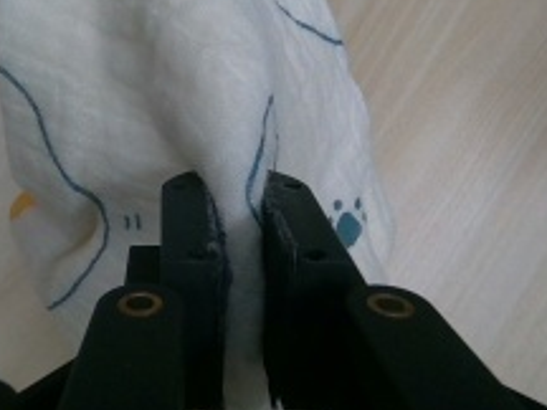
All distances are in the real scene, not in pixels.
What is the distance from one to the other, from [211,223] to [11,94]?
0.056m

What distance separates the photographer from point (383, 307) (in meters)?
0.078

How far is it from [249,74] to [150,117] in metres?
0.024

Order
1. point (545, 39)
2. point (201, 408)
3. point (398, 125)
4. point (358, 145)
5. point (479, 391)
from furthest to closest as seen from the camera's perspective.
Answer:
point (545, 39) > point (398, 125) > point (358, 145) > point (201, 408) > point (479, 391)

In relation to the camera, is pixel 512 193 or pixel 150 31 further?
pixel 512 193

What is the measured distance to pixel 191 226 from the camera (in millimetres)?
87

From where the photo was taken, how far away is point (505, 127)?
24.2 centimetres

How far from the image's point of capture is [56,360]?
0.603 ft

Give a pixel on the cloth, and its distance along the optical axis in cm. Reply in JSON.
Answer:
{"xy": [153, 44], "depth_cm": 9.6}

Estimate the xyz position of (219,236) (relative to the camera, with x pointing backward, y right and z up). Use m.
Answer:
(-0.092, -0.009, -0.005)

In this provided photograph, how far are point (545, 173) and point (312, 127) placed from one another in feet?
0.466

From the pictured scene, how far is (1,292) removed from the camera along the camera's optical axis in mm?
181

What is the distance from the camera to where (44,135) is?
0.371ft

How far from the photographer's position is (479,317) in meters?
0.228

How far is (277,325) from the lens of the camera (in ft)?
0.286

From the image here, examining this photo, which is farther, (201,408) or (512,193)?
(512,193)

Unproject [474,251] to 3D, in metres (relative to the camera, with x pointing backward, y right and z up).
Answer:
(-0.231, 0.077, -0.018)
